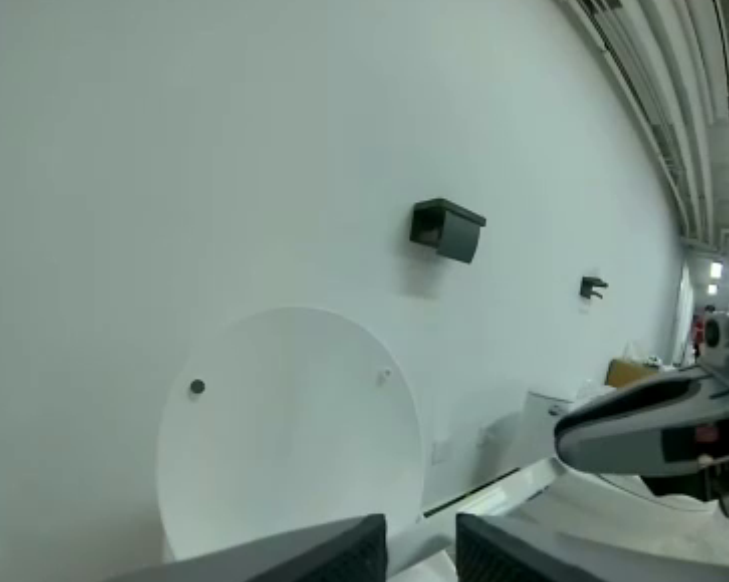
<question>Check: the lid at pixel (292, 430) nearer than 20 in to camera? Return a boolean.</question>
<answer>true</answer>
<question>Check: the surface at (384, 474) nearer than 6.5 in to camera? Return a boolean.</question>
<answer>false</answer>
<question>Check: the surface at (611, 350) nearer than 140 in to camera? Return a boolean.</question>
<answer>true</answer>
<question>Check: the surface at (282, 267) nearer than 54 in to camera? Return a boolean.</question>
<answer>true</answer>
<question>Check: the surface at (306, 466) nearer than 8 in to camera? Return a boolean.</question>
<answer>false</answer>
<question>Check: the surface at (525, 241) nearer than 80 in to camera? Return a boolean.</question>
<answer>true</answer>
